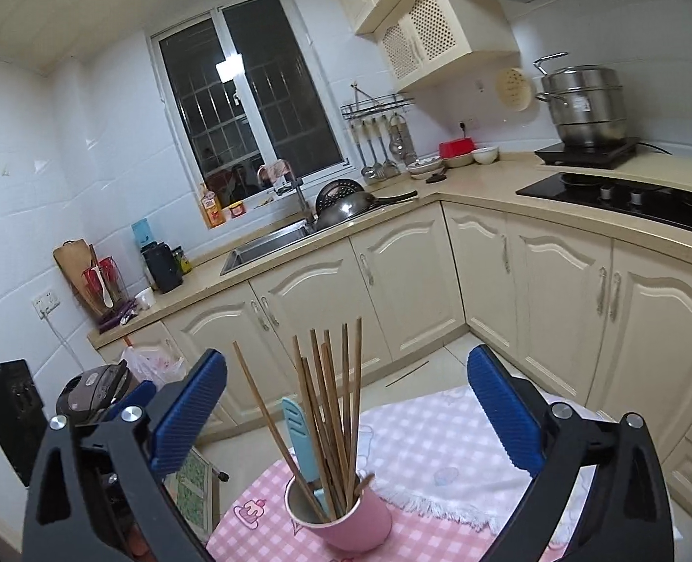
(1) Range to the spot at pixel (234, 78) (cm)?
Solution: 139.3 cm.
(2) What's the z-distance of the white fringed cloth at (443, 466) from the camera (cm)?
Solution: 31.0 cm, roughly.
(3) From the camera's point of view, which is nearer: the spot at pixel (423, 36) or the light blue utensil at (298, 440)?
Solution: The light blue utensil at (298, 440) is closest.
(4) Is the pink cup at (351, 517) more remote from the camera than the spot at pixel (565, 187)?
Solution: no
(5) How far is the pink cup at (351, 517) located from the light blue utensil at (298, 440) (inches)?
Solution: Straight line: 3.7 in.
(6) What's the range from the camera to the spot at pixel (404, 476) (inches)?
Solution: I'd say 12.5 in.
